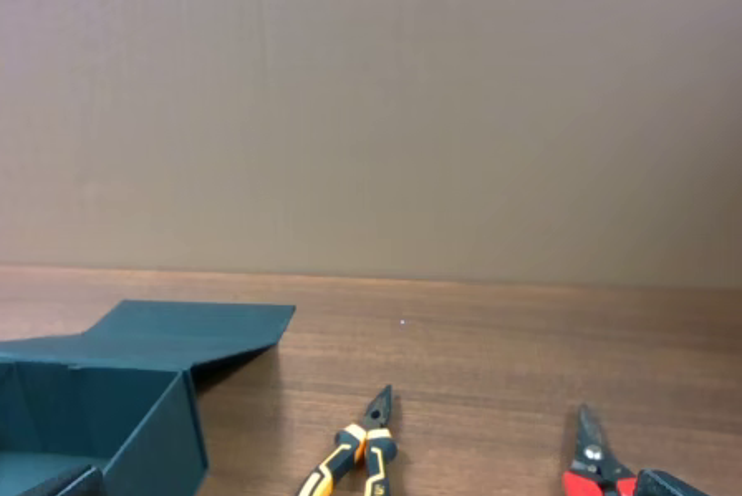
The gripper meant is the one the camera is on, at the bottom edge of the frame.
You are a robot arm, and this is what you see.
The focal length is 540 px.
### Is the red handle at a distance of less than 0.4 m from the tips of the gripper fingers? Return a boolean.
True

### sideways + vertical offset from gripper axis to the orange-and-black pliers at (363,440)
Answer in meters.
left 0.007; down 0.167

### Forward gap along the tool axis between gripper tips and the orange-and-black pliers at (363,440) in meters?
0.218

